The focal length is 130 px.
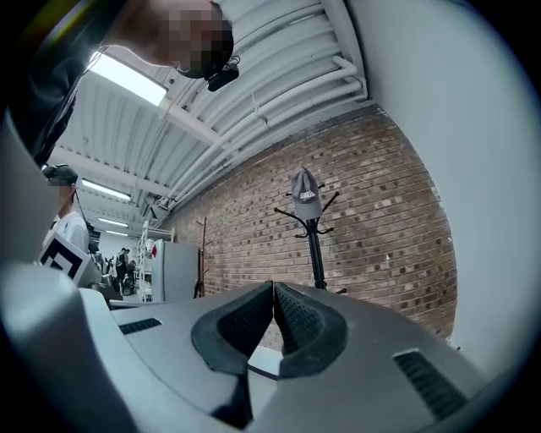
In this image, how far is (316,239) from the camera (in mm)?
664

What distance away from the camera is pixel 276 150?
4.574 feet

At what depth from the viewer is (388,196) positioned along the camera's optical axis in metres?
0.72

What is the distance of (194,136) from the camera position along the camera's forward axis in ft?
4.34

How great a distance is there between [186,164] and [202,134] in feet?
3.01

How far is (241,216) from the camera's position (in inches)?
56.02

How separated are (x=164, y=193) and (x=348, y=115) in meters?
3.59

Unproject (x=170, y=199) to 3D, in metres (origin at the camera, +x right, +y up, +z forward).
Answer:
(-2.135, 0.406, 2.214)

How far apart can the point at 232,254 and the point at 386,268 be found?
4.621ft

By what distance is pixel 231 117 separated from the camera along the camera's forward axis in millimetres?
1336

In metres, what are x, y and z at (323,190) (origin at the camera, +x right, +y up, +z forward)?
(0.415, 0.231, 0.998)

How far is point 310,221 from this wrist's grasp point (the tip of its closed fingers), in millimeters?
605

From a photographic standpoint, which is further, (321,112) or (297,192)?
(321,112)

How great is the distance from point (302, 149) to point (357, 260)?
1.14 meters

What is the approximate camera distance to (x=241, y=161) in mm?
1695

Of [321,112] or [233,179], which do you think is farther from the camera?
[233,179]

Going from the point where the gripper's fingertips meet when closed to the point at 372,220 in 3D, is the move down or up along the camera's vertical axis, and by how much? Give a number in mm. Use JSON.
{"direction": "up", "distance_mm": 42}

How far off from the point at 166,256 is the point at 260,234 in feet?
3.99

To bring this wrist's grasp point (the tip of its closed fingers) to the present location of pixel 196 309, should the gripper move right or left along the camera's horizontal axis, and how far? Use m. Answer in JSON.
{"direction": "left", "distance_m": 0.036}

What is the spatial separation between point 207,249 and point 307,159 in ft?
5.51

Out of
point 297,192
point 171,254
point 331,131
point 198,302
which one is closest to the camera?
point 198,302

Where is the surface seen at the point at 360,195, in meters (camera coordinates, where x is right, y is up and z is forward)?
(0.651, 0.170, 0.833)

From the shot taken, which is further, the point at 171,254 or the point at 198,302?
the point at 171,254

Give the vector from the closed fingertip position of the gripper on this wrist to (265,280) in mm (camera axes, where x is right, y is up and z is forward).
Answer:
(-65, -503, 973)

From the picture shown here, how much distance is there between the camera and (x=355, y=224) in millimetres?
812

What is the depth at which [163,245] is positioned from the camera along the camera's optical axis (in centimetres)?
126.1

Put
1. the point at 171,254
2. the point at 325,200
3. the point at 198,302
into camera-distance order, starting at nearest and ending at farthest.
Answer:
the point at 198,302 < the point at 325,200 < the point at 171,254
